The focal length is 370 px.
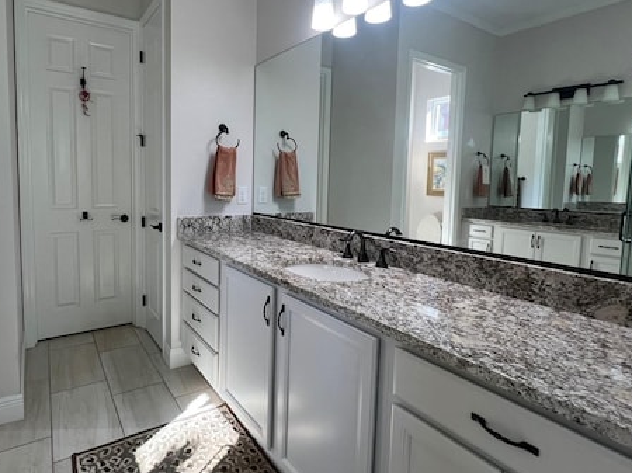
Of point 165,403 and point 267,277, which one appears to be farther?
point 165,403

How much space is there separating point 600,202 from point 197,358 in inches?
77.6

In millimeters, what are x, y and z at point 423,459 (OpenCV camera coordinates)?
(248, 531, 978)

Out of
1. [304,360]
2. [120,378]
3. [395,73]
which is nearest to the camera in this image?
[304,360]

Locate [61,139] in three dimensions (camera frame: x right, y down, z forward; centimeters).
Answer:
(-182, -69, 239)

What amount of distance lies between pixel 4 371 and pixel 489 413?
81.5 inches

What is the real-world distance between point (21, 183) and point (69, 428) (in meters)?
1.59

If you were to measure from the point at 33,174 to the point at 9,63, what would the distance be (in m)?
0.94

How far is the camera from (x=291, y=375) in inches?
55.0

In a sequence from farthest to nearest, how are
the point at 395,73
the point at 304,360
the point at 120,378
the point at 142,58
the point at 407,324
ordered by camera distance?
the point at 142,58
the point at 120,378
the point at 395,73
the point at 304,360
the point at 407,324

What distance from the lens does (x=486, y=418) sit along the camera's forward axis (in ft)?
2.78

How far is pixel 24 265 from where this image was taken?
7.65ft

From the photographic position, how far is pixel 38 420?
1.77 meters

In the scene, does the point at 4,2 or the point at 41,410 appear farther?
the point at 41,410

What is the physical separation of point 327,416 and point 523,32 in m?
1.42

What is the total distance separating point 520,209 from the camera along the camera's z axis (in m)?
1.35

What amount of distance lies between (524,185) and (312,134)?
1.15 m

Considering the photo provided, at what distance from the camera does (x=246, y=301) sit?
1.61 metres

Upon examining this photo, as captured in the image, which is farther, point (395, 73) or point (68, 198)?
point (68, 198)

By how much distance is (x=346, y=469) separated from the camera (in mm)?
1203

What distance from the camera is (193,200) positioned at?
2258 millimetres

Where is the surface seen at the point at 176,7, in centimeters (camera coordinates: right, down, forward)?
(-83, -137, 202)

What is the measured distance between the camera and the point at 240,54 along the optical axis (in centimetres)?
232
